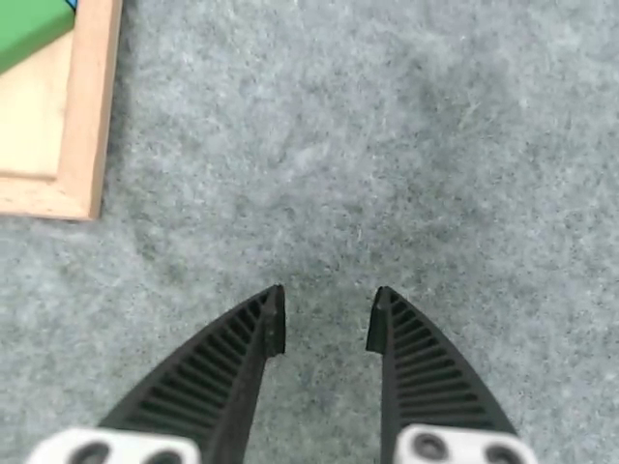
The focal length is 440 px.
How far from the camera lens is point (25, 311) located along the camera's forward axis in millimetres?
120

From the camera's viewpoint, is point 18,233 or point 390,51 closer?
point 18,233

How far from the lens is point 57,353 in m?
0.121

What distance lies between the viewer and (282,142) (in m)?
0.140

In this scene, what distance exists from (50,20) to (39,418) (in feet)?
0.358

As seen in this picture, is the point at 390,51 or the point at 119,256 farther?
the point at 390,51

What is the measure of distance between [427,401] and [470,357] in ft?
0.207

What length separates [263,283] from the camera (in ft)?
0.437

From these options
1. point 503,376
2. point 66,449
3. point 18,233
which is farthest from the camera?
point 503,376

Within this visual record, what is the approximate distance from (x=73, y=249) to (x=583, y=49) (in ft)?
0.609

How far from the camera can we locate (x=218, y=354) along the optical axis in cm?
9.8

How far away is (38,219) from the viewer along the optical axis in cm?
12.4

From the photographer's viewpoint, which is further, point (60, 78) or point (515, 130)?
point (515, 130)

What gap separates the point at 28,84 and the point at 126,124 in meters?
0.028

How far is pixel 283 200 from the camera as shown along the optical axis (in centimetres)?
13.7

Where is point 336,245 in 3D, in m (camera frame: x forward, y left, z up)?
(0.139, -0.010, -0.005)

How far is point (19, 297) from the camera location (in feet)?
0.395

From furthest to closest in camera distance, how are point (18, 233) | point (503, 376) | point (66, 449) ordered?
point (503, 376), point (18, 233), point (66, 449)

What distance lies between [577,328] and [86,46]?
0.177 m

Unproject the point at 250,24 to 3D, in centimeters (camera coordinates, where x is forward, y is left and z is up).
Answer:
(14.3, 1.8, 6.6)

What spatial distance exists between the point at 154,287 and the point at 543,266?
0.416ft

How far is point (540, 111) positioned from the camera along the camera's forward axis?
15.6 cm

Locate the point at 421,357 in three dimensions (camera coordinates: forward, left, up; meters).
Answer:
(0.099, -0.026, -0.029)
